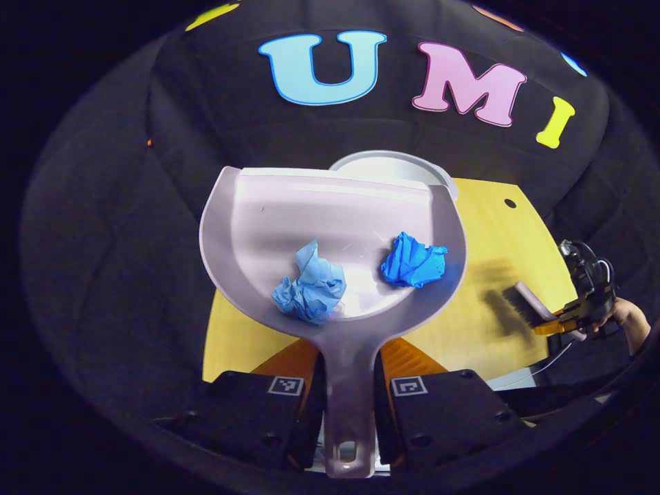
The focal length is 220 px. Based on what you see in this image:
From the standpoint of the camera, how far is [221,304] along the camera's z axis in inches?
16.80

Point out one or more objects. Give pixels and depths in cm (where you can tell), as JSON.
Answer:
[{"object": "pale blue crumpled paper ball", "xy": [310, 285], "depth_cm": 14.6}, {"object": "white ribbed garbage bin", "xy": [392, 165]}, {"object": "yellow wood-grain worktop", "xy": [485, 302], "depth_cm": 36.8}, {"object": "grey plastic dustpan", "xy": [331, 234], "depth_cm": 16.7}, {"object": "darker blue crumpled paper ball", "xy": [413, 261], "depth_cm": 14.8}, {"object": "small grey broom", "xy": [526, 306]}]

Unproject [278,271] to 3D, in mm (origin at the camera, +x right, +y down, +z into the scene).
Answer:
(-38, 19, 157)

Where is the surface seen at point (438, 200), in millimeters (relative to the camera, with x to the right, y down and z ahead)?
(92, -47, 169)

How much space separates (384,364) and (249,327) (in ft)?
1.22

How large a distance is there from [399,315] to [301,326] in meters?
0.06

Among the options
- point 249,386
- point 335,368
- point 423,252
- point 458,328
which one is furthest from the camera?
point 458,328

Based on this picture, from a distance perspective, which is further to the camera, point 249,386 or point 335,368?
point 335,368

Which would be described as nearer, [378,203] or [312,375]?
[312,375]

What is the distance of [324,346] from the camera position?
110mm

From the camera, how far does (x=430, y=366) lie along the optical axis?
84 millimetres

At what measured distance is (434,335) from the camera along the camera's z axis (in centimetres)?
35.0

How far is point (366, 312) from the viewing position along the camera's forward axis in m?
0.15

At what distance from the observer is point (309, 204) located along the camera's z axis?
171mm

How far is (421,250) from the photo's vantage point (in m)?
0.15

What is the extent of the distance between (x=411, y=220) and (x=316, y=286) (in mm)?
97

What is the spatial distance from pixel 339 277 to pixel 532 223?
2.373 ft

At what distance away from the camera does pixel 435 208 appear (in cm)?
17.0
